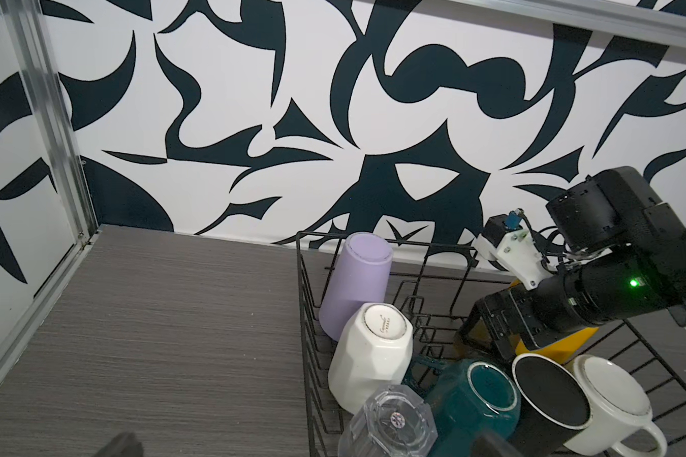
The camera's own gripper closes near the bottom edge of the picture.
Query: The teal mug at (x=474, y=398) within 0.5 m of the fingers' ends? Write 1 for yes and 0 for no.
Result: 1
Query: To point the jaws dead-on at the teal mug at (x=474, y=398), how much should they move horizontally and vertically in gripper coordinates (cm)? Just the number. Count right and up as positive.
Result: 15.6, -15.2
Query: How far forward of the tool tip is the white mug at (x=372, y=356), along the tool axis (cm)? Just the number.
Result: 19.6
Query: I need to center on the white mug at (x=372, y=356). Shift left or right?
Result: right
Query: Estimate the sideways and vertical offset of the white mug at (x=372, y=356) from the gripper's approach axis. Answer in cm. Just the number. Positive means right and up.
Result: 7.2, -14.0
